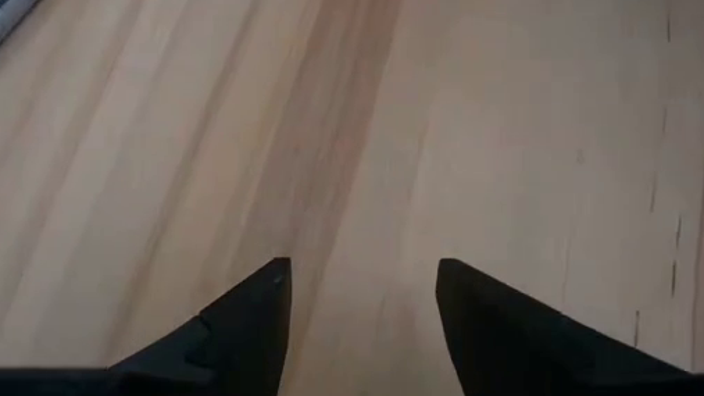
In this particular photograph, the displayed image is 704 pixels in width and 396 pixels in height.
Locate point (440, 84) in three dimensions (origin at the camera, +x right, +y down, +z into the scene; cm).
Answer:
(3.0, -3.8, 15.4)

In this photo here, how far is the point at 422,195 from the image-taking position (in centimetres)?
14.1

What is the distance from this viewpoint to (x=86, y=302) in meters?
0.12

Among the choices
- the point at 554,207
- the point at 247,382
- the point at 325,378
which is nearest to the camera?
the point at 247,382

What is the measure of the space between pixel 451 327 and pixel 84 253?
0.340 feet

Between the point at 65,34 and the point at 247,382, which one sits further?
the point at 65,34

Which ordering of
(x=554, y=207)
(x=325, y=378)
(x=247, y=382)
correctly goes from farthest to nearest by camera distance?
1. (x=554, y=207)
2. (x=325, y=378)
3. (x=247, y=382)

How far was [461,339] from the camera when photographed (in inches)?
3.66

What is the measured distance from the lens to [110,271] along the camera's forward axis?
0.12 m

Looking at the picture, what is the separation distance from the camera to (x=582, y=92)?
0.516ft

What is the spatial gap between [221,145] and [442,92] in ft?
0.24

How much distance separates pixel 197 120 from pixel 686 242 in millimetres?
158

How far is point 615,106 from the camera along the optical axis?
15.7cm

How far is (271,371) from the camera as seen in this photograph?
0.08m

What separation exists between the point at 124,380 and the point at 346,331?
0.318 feet

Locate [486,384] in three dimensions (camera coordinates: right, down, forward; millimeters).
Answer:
(25, 34, 83)

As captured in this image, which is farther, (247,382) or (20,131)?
(20,131)

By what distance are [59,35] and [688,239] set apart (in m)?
0.21

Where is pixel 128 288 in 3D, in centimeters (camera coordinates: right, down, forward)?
(-6.3, 2.6, 12.4)

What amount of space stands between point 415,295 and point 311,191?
0.04 m

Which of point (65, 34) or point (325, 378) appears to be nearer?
point (325, 378)

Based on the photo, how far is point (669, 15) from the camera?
171mm

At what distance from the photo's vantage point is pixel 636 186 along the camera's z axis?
148 millimetres
